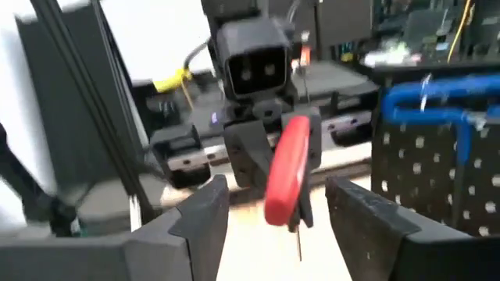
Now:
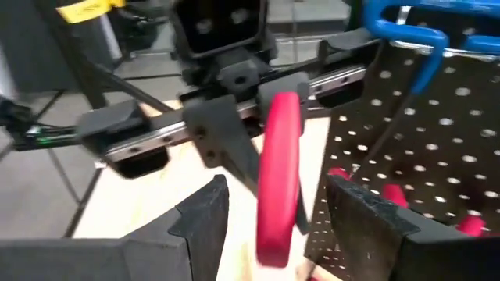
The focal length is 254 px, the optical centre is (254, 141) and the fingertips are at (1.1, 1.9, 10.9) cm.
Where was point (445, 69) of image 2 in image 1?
[480, 135]
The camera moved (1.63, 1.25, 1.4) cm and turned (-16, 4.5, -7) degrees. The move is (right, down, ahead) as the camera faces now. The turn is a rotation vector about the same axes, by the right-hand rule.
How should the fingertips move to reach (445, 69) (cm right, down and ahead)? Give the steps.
Match in image 1: (480, 135)
Lens distortion: small, but the shift is too small to rely on once the turn is undone
Estimated depth ≈ 17.0 cm
Right of the camera ≈ 13.0 cm
Down from the camera ≈ -4.9 cm
From the fingertips = (right, down, depth) − fingertips = (13.0, -4.9, 17.0) − (1.1, 1.9, 10.9) = (11.9, -6.8, 6.1) cm
Between the fingers? no
